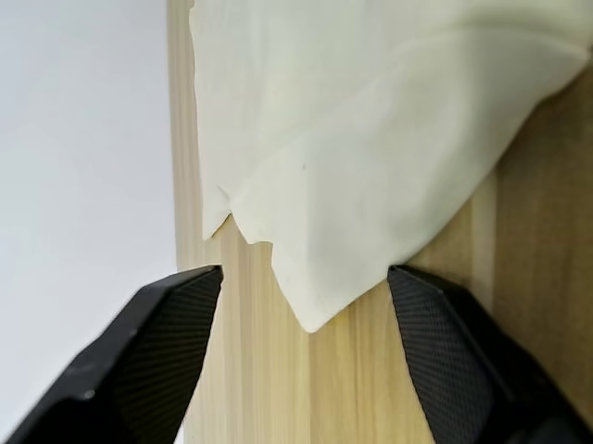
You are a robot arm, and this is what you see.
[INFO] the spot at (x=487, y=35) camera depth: 7.4 centimeters
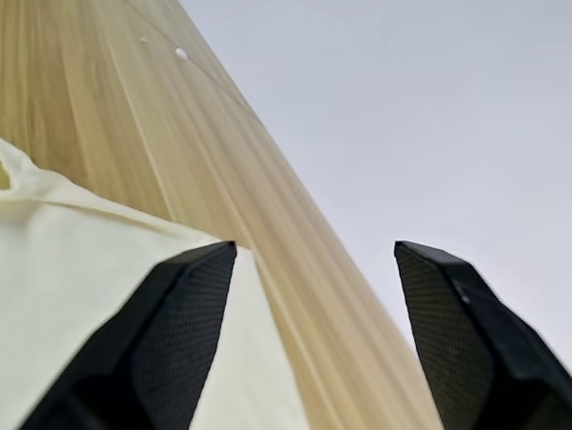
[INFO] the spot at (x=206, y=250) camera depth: 8.5 centimeters
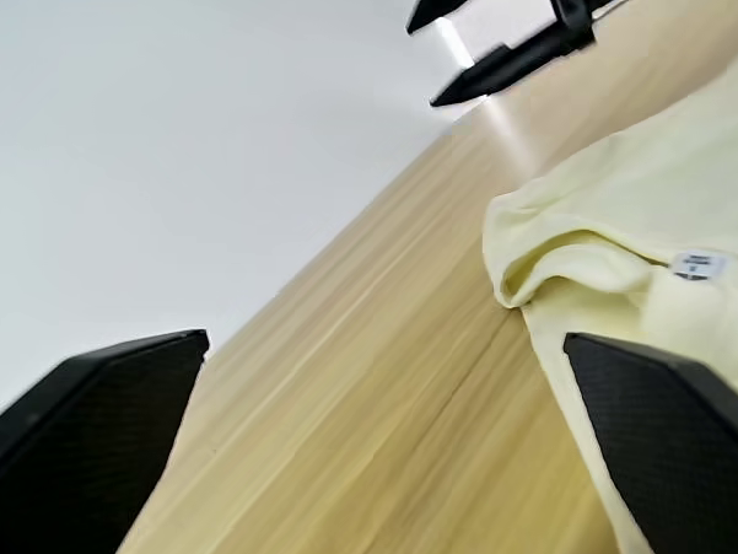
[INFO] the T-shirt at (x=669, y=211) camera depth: 19.6 centimeters
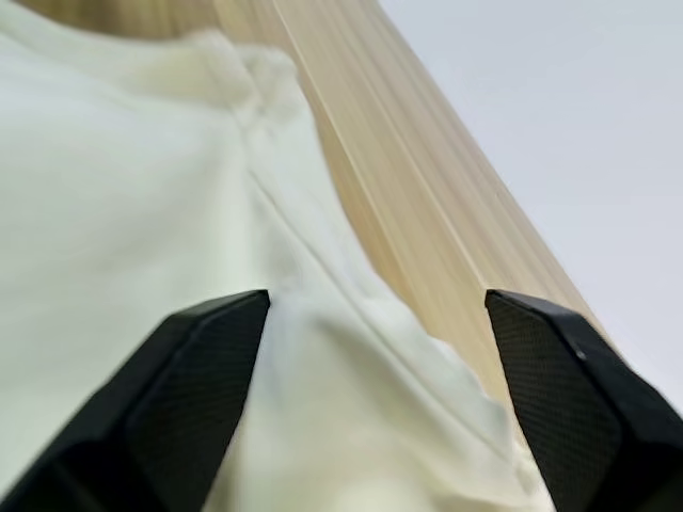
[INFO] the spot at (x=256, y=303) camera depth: 9.3 centimeters
